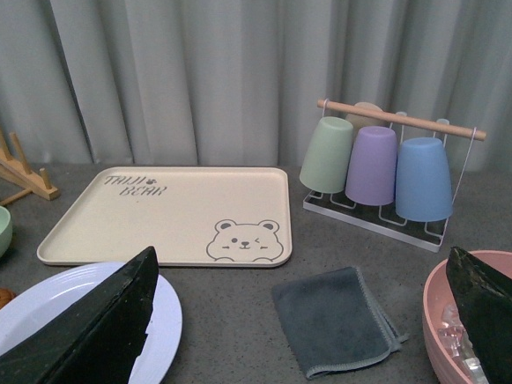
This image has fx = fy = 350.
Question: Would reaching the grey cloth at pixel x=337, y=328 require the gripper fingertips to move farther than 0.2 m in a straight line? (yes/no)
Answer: Yes.

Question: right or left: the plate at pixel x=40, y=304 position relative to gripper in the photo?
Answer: Left.

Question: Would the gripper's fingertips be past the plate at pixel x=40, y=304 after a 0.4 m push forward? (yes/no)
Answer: Yes.

